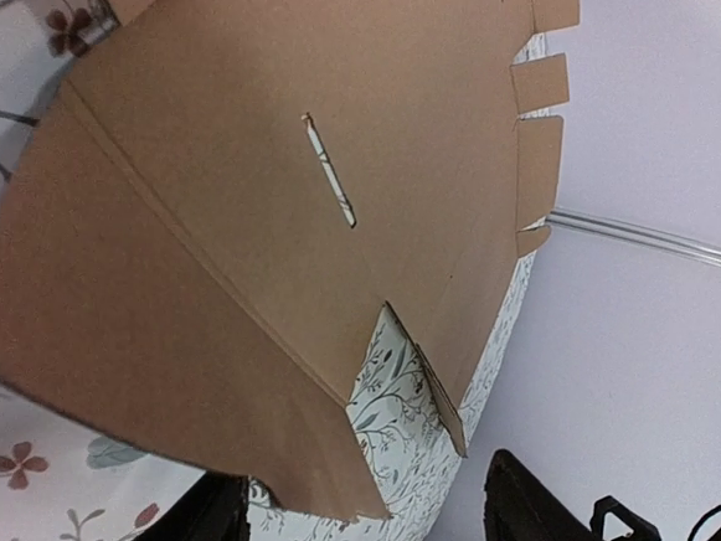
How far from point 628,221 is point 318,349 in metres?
0.82

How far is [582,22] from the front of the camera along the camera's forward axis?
1.359 ft

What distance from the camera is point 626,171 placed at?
2.061 ft

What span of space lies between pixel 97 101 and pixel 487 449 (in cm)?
81.6

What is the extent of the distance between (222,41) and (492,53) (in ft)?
0.83

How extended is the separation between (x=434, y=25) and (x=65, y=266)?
0.21 meters

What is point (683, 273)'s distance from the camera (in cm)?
70.4

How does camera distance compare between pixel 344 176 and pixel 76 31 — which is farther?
pixel 344 176

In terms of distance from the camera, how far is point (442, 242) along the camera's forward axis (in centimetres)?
27.6

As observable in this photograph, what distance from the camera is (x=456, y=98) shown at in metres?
0.24

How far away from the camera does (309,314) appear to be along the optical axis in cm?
17.2

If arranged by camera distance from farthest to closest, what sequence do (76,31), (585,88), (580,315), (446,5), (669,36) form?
1. (580,315)
2. (585,88)
3. (669,36)
4. (446,5)
5. (76,31)

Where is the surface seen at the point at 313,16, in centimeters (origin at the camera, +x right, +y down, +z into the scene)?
(-1.7, -8.7, 12.7)

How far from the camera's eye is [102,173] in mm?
83

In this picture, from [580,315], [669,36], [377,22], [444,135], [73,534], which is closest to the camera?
[73,534]

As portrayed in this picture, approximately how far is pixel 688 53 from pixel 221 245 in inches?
22.39

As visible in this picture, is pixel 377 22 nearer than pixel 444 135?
Yes

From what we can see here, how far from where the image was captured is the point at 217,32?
0.322 feet

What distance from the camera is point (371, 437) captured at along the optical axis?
0.27 meters

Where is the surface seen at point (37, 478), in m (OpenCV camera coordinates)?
(-0.085, 0.056, 0.080)

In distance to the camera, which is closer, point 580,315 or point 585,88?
point 585,88

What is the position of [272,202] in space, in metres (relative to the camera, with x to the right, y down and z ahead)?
(-0.030, -0.023, 0.138)
